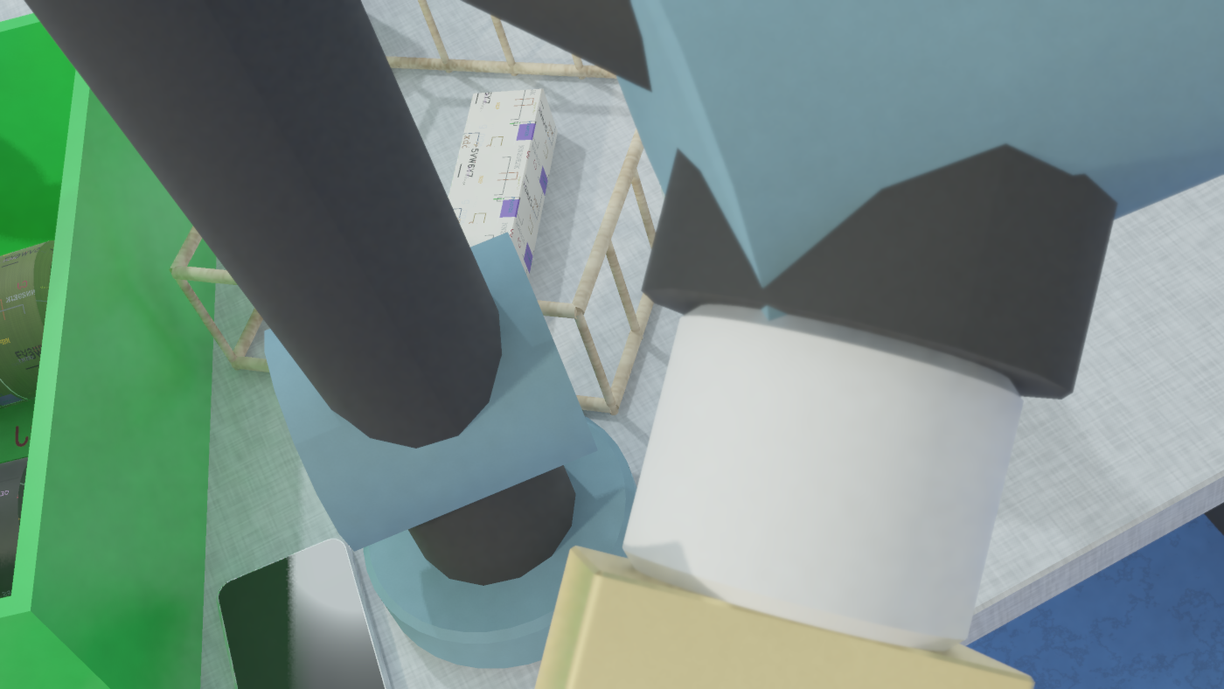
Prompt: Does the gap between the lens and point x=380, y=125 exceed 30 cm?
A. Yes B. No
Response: A

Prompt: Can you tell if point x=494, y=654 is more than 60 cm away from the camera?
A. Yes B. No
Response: A

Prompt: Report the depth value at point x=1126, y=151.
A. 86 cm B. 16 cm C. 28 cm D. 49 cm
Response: C

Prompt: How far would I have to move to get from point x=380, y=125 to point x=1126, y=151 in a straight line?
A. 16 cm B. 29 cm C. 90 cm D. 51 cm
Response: B

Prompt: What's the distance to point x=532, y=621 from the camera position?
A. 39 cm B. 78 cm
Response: B

